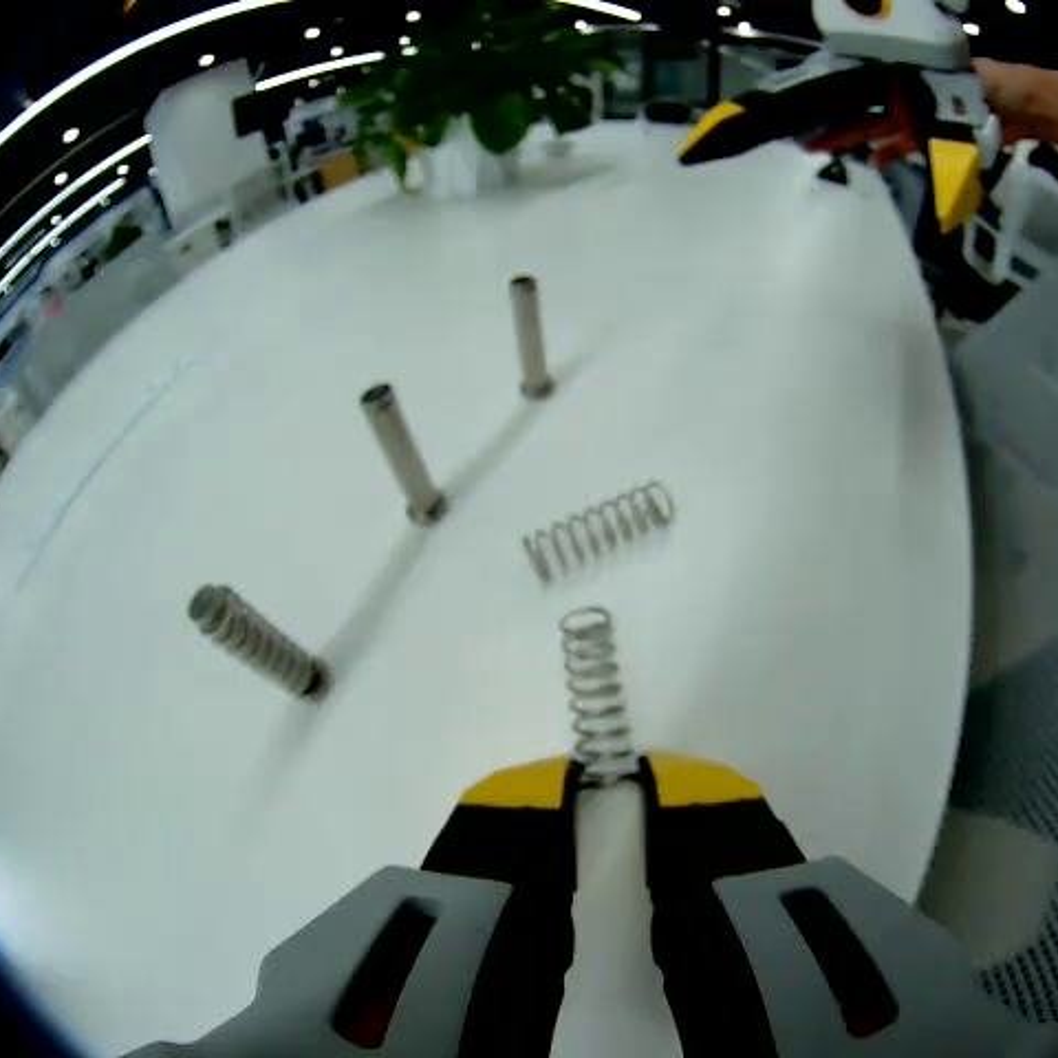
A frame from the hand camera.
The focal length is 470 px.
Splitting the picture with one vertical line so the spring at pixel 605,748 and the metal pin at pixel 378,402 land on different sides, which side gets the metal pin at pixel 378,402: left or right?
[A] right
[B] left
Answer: B
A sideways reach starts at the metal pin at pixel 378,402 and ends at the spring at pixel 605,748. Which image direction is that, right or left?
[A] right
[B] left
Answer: A
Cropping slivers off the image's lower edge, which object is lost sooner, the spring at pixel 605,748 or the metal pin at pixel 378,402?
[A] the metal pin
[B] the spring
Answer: B
